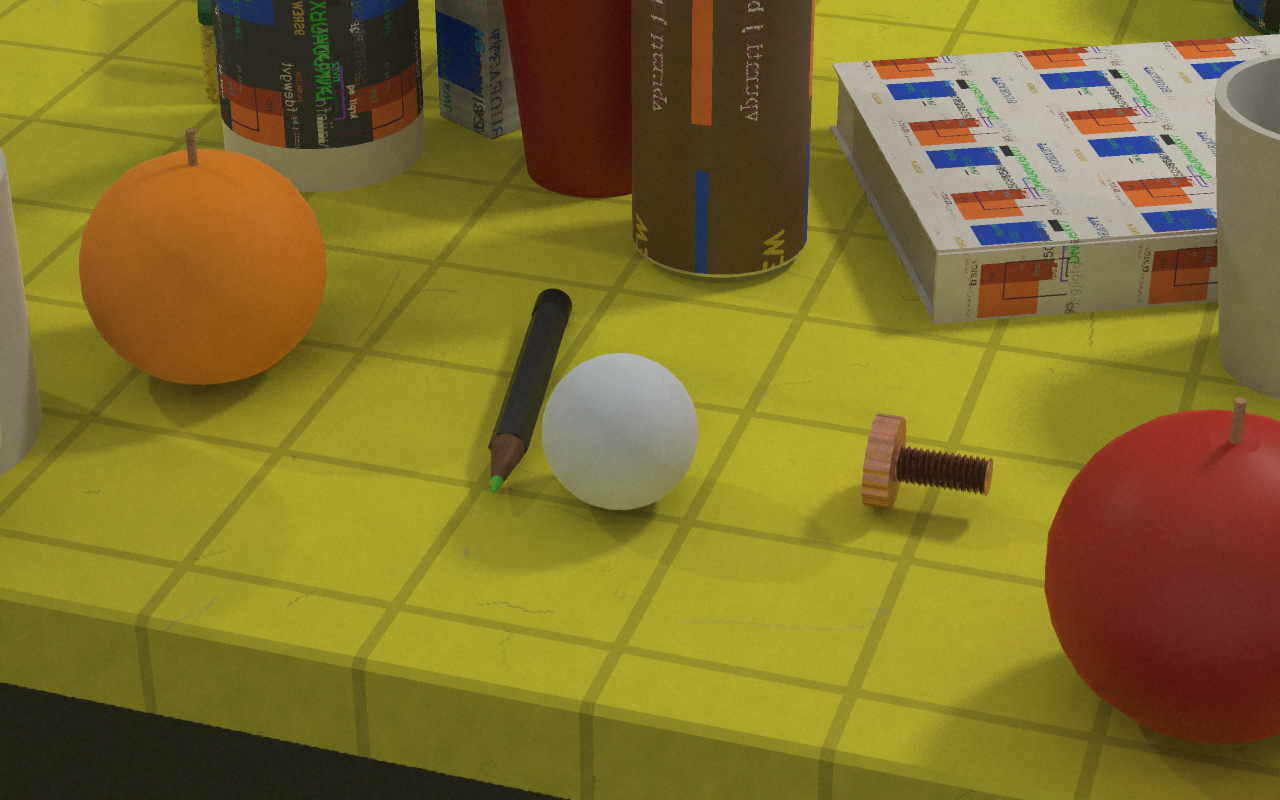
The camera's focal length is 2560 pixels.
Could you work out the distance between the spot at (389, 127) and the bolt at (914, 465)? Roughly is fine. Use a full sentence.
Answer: Measured point to point, the spot at (389, 127) and the bolt at (914, 465) are 25 cm apart.
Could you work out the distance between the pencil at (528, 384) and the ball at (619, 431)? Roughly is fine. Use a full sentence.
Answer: Measured point to point, the pencil at (528, 384) and the ball at (619, 431) are 7 cm apart.
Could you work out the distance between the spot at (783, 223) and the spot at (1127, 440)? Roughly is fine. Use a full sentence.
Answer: Measured point to point, the spot at (783, 223) and the spot at (1127, 440) are 21 cm apart.
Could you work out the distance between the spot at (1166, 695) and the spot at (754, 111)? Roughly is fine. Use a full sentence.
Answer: Measured point to point, the spot at (1166, 695) and the spot at (754, 111) are 25 cm apart.
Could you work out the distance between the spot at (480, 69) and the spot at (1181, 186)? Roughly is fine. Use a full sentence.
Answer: Measured point to point, the spot at (480, 69) and the spot at (1181, 186) are 23 cm apart.
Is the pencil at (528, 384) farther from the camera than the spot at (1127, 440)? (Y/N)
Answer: Y
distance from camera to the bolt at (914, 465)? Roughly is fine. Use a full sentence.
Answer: From the viewpoint of this photo, the bolt at (914, 465) is 65 cm away.
